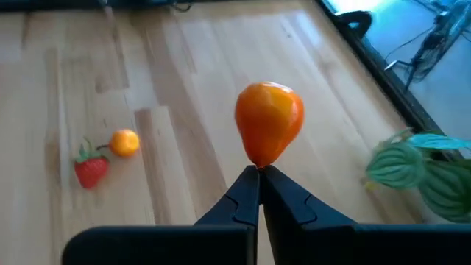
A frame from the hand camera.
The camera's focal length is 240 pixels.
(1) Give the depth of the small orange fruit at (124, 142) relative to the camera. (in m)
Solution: 0.271
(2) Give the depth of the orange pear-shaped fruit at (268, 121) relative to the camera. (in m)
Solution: 0.097
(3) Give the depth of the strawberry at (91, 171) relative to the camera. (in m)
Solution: 0.250
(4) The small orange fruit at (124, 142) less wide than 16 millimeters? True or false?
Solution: False
